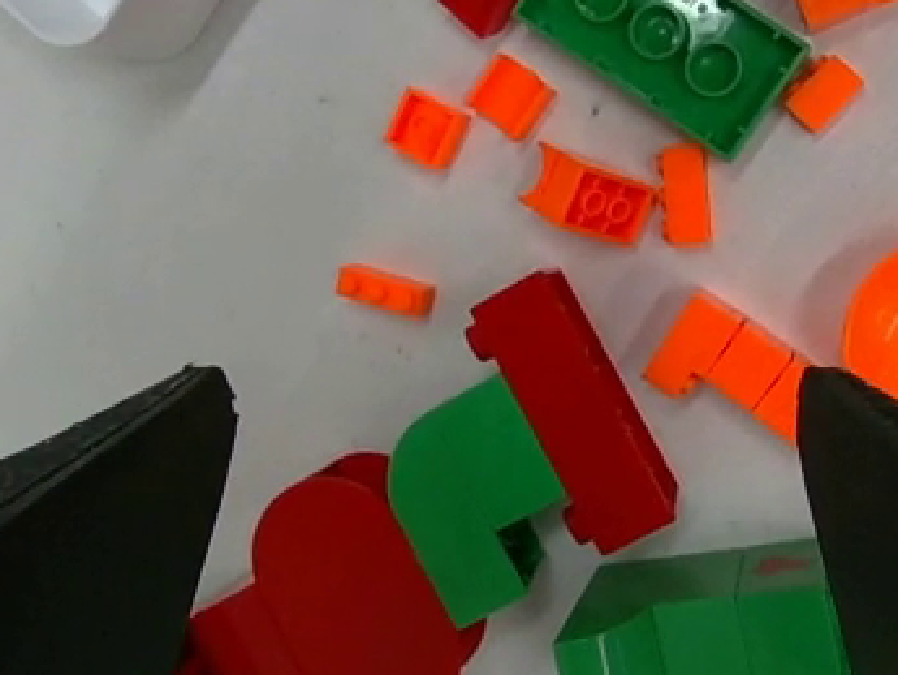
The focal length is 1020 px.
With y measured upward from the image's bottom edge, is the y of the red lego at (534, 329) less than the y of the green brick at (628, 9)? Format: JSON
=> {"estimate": "yes"}
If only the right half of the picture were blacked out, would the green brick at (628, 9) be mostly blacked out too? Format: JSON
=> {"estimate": "yes"}
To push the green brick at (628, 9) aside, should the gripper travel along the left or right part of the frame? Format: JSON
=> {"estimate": "right"}
